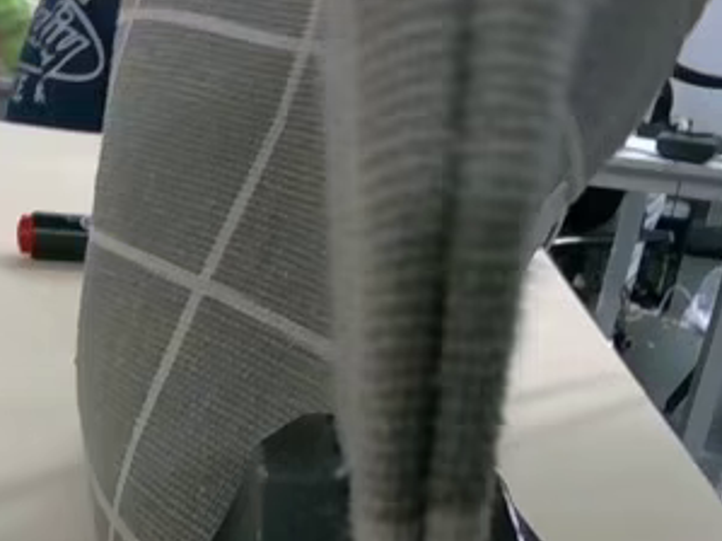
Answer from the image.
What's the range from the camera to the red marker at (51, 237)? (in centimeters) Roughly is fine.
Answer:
Approximately 40 cm.
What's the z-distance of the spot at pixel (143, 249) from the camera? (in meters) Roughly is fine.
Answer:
Approximately 0.13 m.
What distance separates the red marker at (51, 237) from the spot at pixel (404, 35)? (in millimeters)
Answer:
Approximately 354 mm.
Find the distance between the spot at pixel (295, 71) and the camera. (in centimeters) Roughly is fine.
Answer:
Approximately 12 cm.
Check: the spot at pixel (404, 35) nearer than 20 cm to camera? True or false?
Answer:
True.
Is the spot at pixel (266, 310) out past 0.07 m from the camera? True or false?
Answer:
True.
